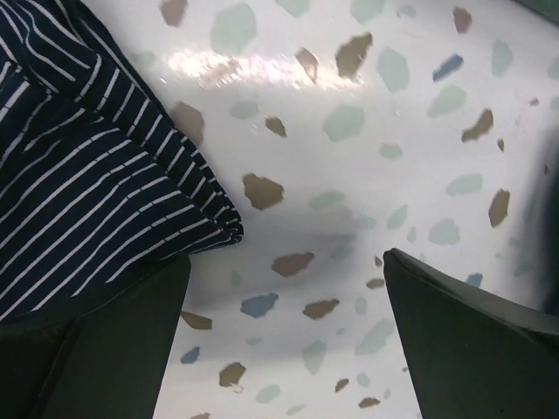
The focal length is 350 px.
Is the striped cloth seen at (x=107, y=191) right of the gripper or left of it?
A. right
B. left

B

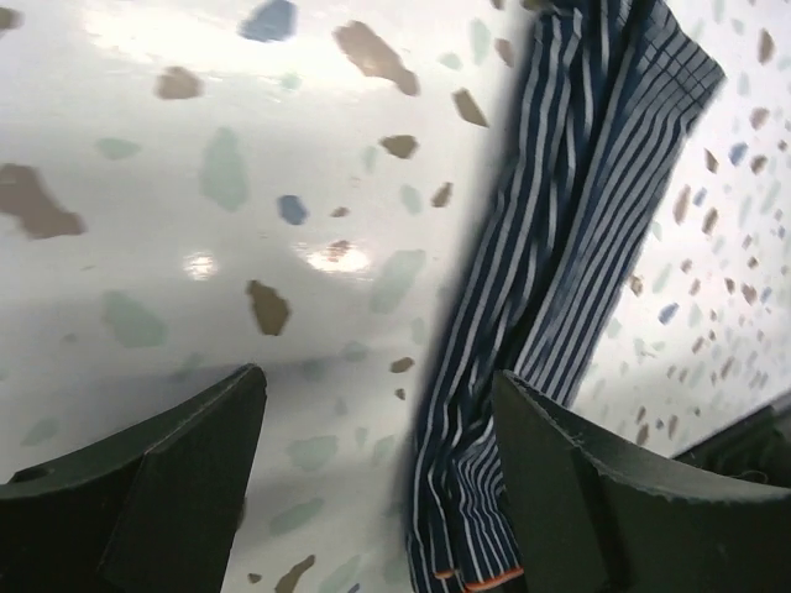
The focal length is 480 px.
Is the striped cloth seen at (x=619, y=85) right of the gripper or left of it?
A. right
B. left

A

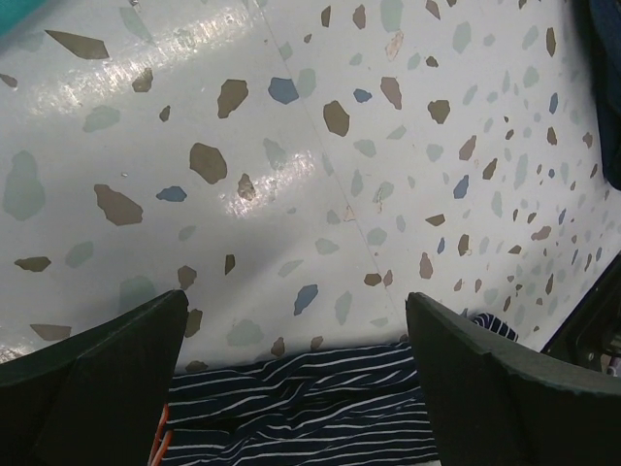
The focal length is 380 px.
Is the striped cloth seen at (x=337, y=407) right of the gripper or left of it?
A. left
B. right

B

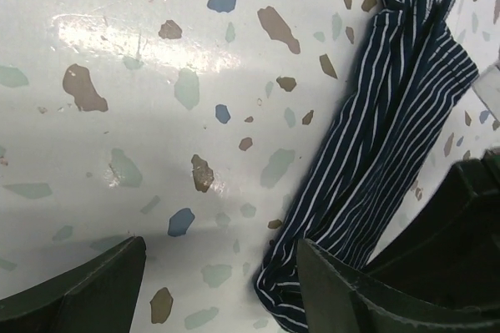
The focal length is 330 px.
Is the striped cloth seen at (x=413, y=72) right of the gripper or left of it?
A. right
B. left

A

